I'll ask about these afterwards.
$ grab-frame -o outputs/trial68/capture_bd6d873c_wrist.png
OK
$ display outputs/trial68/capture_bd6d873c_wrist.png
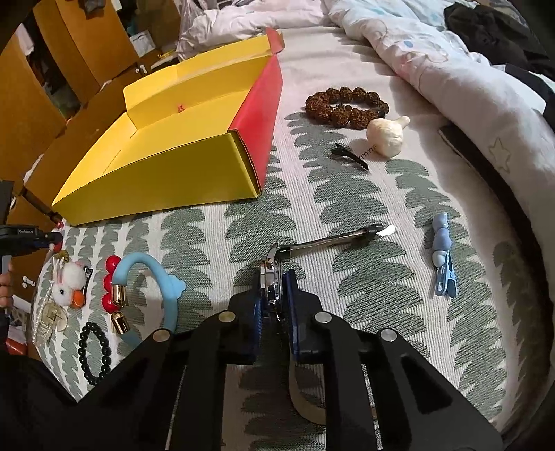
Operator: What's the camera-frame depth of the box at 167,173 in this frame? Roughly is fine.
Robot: Depth: 13 cm.
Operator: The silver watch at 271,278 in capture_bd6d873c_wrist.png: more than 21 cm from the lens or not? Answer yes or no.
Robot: no
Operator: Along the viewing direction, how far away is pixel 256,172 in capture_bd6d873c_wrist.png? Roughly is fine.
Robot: The depth is 13 cm.
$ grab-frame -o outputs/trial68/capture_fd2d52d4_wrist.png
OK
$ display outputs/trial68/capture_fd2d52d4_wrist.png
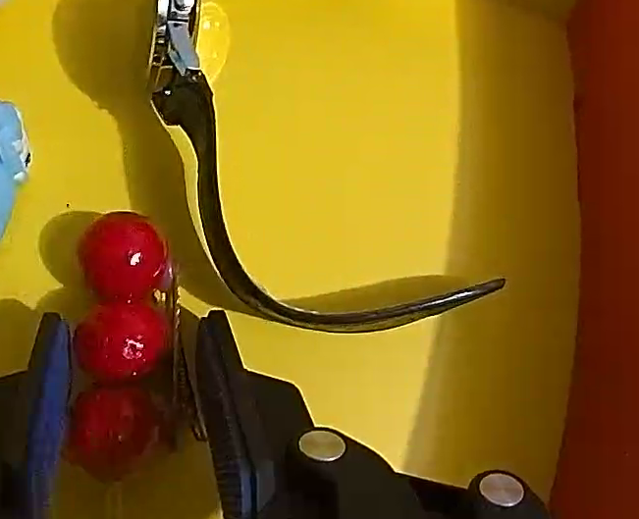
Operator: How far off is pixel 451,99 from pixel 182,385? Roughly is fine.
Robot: About 11 cm.
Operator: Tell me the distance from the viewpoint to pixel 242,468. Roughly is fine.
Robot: Depth: 8 cm.
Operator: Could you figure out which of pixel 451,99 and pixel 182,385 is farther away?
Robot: pixel 451,99
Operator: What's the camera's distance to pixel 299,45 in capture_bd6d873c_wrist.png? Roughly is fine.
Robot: Approximately 41 cm.
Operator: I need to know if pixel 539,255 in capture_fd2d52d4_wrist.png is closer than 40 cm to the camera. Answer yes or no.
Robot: yes
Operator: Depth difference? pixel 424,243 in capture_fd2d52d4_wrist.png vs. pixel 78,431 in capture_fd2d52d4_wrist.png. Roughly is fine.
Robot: 5 cm behind.
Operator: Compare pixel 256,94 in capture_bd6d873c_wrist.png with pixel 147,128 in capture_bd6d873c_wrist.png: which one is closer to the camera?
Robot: Pixel 256,94 in capture_bd6d873c_wrist.png, it seems.
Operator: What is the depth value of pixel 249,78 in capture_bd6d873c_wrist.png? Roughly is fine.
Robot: The camera is 28 cm from pixel 249,78 in capture_bd6d873c_wrist.png.
